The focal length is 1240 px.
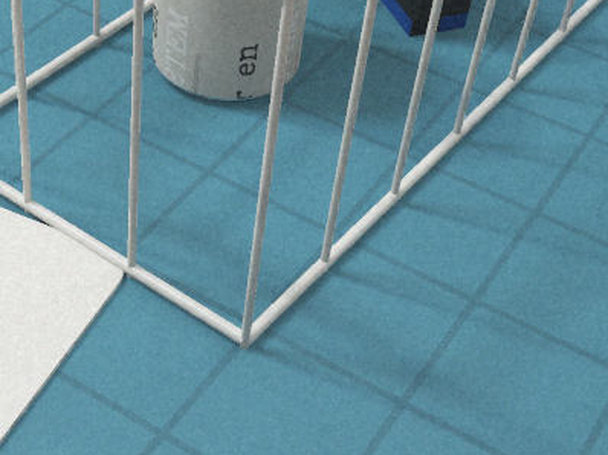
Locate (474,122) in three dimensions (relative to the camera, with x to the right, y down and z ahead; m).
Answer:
(0.072, -0.045, 0.539)

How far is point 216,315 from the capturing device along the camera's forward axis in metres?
0.44

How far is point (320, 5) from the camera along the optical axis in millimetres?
598

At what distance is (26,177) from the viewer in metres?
0.46

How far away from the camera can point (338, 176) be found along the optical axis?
0.44 meters

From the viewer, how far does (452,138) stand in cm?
52.8

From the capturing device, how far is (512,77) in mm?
561

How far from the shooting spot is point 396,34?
0.59 metres

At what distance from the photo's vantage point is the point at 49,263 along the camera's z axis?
17.86 inches

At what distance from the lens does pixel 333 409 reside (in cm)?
42.4
